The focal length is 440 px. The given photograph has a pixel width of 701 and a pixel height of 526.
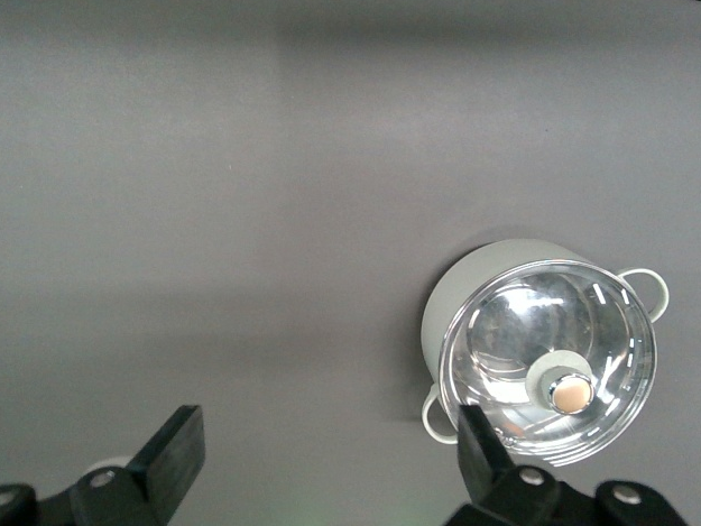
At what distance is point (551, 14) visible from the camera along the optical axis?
0.518 meters

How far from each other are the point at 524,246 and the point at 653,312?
6.10 inches

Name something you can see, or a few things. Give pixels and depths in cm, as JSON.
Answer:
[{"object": "white pot", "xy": [483, 288], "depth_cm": 45.6}]

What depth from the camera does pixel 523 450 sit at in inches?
19.40

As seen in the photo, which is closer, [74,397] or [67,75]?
[67,75]

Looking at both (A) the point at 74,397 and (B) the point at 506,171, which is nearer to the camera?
(B) the point at 506,171

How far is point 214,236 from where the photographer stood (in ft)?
1.885

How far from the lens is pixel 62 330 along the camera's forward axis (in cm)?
60.3

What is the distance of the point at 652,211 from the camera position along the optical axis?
0.570 meters

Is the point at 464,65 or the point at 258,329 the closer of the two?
the point at 464,65

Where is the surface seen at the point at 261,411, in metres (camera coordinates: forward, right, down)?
(0.632, -0.130, 0.217)

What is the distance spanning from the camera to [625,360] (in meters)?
0.504

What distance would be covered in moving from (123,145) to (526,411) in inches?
24.14

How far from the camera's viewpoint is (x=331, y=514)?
67.2cm

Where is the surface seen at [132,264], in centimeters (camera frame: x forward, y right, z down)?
(58.3, -29.4, 0.2)

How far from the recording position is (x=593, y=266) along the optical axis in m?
0.447

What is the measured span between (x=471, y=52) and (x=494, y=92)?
0.056m

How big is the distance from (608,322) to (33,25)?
0.778 metres
